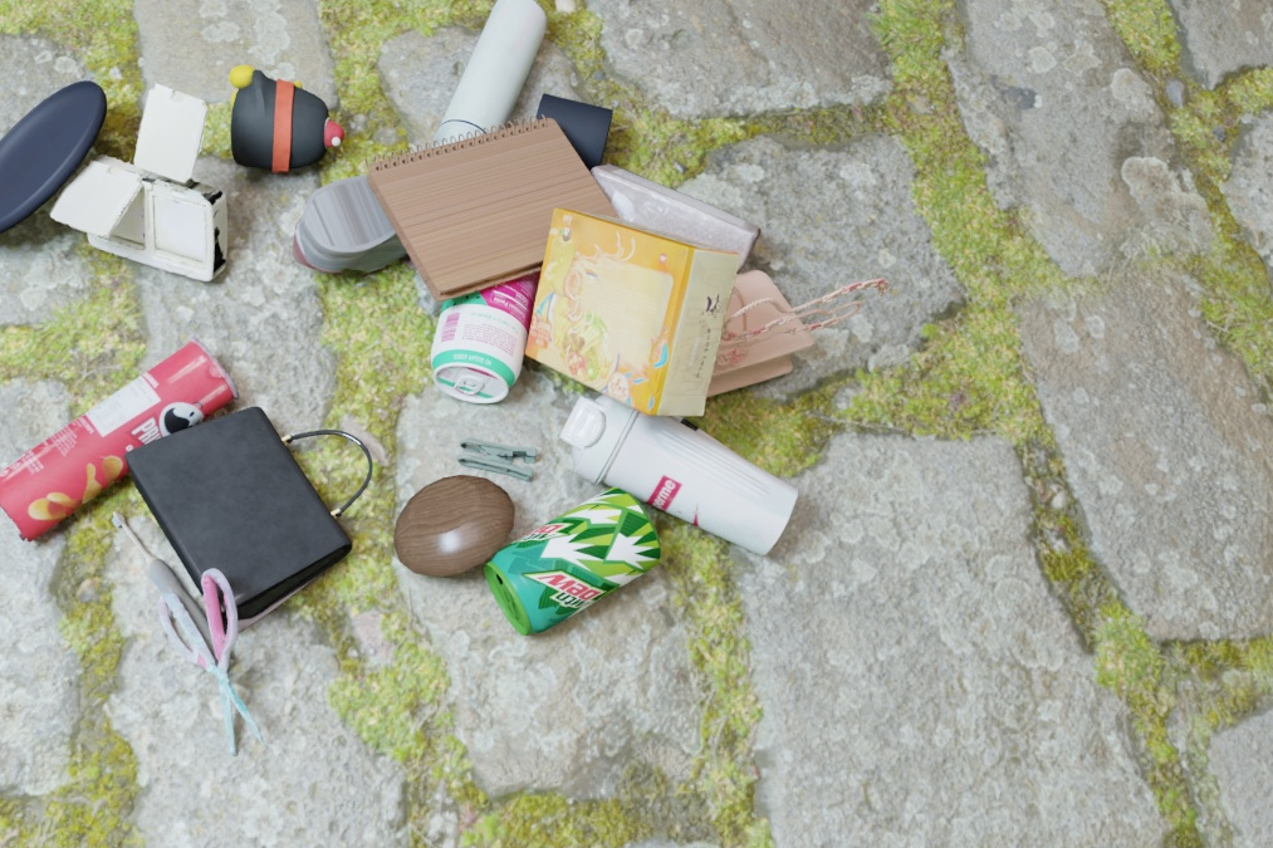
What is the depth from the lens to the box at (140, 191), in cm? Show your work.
Edges: (159, 83), (159, 268)
Real span across the line of sight ≈ 17.5 cm
Span in pixels = 268 - 83 = 185 px
Focal length ≈ 1150 px
Distance = focal length · real span / span in pixels = 1150 · 17.5 / 185 = 108.8 cm
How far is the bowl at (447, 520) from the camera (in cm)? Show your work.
Edges: (394, 526), (513, 526)
Real span across the line of sight ≈ 10.8 cm
Span in pixels = 513 - 394 = 119 px
Distance = focal length · real span / span in pixels = 1150 · 10.8 / 119 = 104.4 cm
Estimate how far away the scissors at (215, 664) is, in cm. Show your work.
Edges: (201, 580), (236, 754)
Real span across the line of sight ≈ 15.2 cm
Span in pixels = √((236 - 201)² + (754 - 580)²) = 177 px
Distance = focal length · real span / span in pixels = 1150 · 15.2 / 177 = 98.8 cm
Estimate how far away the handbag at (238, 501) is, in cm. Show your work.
Edges: (190, 427), (291, 593)
Real span across the line of sight ≈ 17.9 cm
Span in pixels = √((291 - 190)² + (593 - 427)²) = 194 px
Distance = focal length · real span / span in pixels = 1150 · 17.9 / 194 = 106.1 cm
